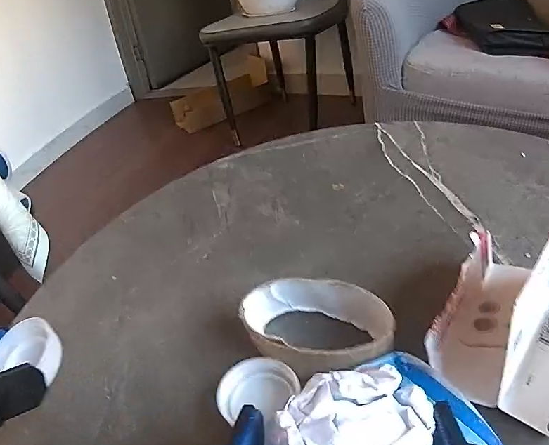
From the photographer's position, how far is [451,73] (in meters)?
0.850

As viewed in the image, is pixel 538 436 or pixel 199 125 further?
pixel 199 125

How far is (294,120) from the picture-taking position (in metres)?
1.600

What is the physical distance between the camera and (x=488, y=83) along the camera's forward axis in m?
0.815

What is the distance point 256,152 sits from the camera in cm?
31.0

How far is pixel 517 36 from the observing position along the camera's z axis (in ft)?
2.893

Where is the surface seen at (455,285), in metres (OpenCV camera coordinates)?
(0.081, 0.027, 0.181)

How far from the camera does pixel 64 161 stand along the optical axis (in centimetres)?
188.4

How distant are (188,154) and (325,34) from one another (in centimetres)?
69.6

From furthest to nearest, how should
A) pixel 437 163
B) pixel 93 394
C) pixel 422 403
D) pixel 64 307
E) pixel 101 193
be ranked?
pixel 101 193 > pixel 437 163 > pixel 64 307 > pixel 93 394 > pixel 422 403

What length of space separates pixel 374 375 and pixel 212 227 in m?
0.160

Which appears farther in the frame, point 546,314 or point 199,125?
point 199,125

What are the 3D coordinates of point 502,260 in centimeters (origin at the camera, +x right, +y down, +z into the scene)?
(10.9, 1.5, 18.6)

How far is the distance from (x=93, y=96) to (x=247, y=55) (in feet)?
2.909

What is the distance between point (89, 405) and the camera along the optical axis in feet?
0.553

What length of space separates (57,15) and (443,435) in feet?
7.564

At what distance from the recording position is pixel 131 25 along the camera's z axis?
2.096 metres

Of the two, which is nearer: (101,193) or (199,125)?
(101,193)

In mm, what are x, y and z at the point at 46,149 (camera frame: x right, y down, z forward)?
(-1128, -401, 1909)

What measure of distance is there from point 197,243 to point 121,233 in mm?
63

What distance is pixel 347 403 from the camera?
0.101 metres

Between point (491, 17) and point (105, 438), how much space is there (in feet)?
4.056

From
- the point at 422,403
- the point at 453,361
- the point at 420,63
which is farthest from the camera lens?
the point at 420,63
